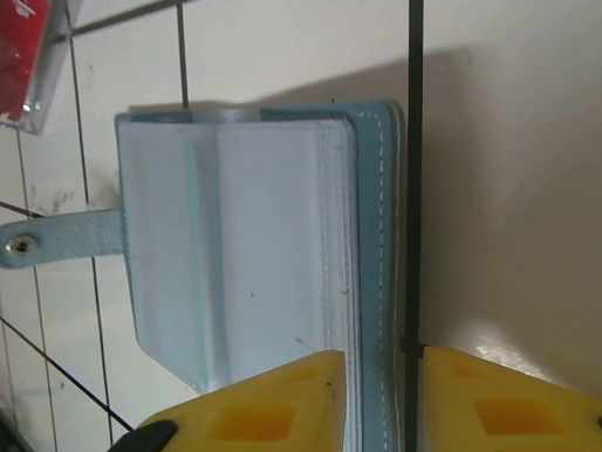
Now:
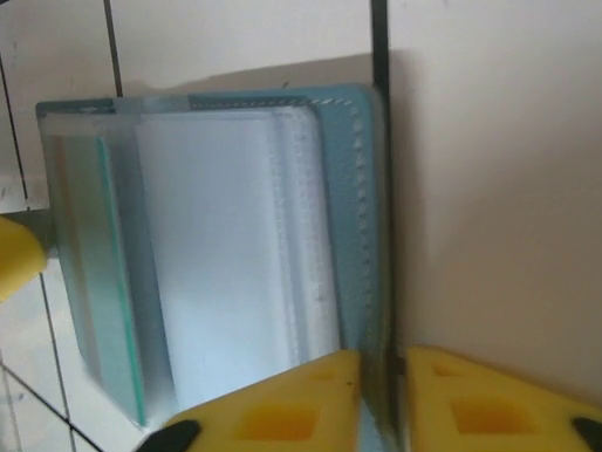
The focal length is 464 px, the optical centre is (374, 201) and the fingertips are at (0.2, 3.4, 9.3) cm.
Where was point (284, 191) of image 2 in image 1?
[325, 194]
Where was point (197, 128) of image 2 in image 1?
[262, 137]
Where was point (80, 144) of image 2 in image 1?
[157, 150]
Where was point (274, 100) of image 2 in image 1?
[322, 113]
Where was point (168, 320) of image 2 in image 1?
[228, 304]
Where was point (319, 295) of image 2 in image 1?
[344, 289]
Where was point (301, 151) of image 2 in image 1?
[338, 159]
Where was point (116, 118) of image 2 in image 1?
[193, 128]
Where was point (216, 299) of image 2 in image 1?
[267, 292]
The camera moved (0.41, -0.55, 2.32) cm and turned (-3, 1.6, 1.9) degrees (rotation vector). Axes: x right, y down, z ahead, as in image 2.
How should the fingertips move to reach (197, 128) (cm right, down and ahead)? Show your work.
Match in image 1: (262, 137)
Lens distortion: small
Without the rotation = (262, 137) rotated by (3, -1.6, -1.9) degrees = (245, 116)
Shift in x = 245 - 197 = 48 px
Pixels from centre = 245 - 374 = -129 px
Depth = (focal length × move right - pixels from centre × move ahead) / shift = (464 × 0.41 - (-129) × 2.32) / 48 = (190.24 - (-299.28)) / 48 = 489.52 / 48 = 10.2 cm
Right of the camera = (x - centre x) × depth / focal length = (197 - 374) × 10.2 / 464 = -3.9 cm
Down from the camera = (y - centre y) × depth / focal length = (128 - 201) × 10.2 / 464 = -1.6 cm
Offset = (right, down, depth) - fingertips = (-3.9, -1.6, 10.2) - (0.2, 3.4, 9.3) = (-4.1, -5.0, 0.9) cm
Between the fingers? no
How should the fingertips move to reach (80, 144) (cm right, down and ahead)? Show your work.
Match in image 1: (157, 150)
Lens distortion: small
Without the rotation = (157, 150) rotated by (3, -1.6, -1.9) degrees = (137, 132)
Shift in x = 137 - 80 = 57 px
Pixels from centre = 137 - 374 = -237 px
Depth = (focal length × move right - pixels from centre × move ahead) / shift = (464 × 0.41 - (-237) × 2.32) / 57 = (190.24 - (-549.84)) / 57 = 740.08 / 57 = 13.0 cm
Right of the camera = (x - centre x) × depth / focal length = (80 - 374) × 13.0 / 464 = -8.2 cm
Down from the camera = (y - centre y) × depth / focal length = (144 - 201) × 13.0 / 464 = -1.6 cm
Offset = (right, down, depth) - fingertips = (-8.2, -1.6, 13.0) - (0.2, 3.4, 9.3) = (-8.4, -5.0, 3.7) cm
Between the fingers? no
